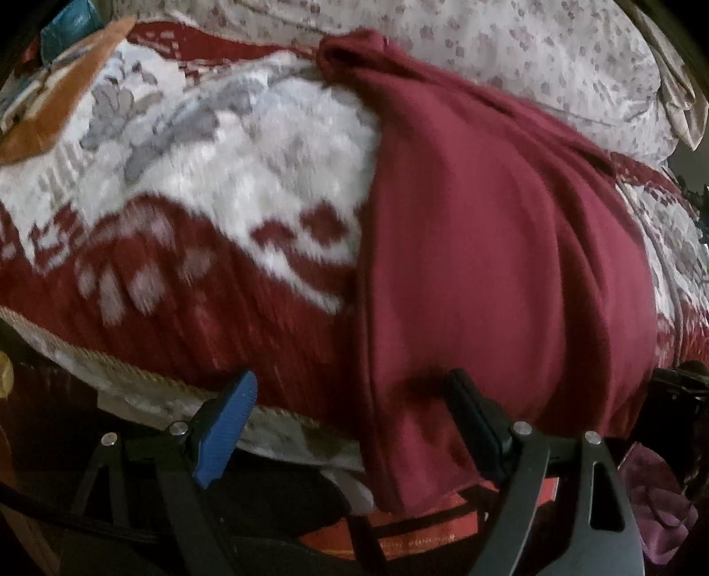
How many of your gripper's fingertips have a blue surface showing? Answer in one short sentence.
One of your fingertips has a blue surface showing.

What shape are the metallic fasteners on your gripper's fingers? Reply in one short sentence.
The metallic fasteners are round.

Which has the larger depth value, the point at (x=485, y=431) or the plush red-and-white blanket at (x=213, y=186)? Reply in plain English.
The plush red-and-white blanket at (x=213, y=186), by depth.

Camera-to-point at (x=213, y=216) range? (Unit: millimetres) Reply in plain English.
About 117 mm from the camera.

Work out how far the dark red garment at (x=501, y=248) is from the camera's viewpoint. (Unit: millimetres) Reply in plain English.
Roughly 127 mm.

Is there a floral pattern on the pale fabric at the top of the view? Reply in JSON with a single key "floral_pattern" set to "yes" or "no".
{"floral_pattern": "yes"}

